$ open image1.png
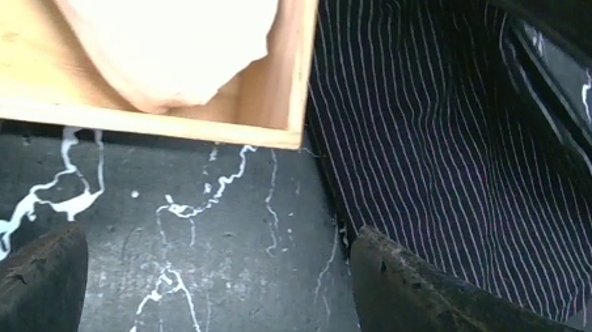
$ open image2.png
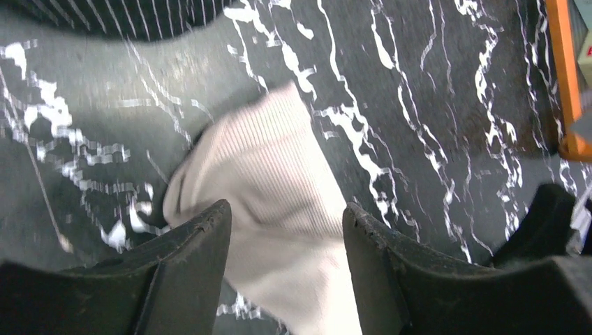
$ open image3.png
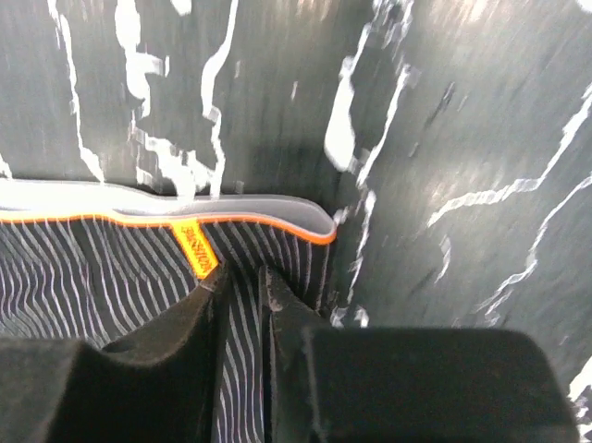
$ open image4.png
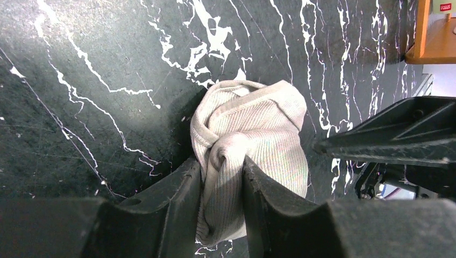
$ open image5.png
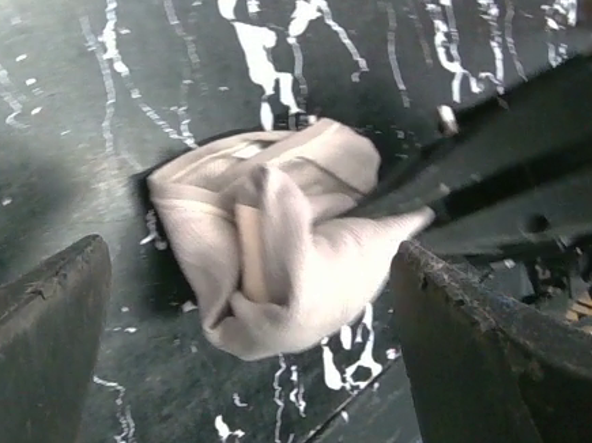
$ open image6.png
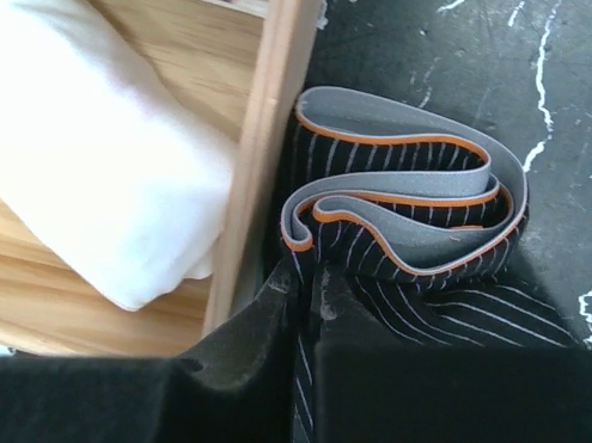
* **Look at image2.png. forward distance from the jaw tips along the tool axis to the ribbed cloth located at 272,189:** 1.3 cm
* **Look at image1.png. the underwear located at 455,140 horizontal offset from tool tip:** 12.2 cm right
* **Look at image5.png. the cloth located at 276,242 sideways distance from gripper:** 0.9 cm right
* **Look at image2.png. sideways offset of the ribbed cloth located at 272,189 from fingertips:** 0.7 cm left
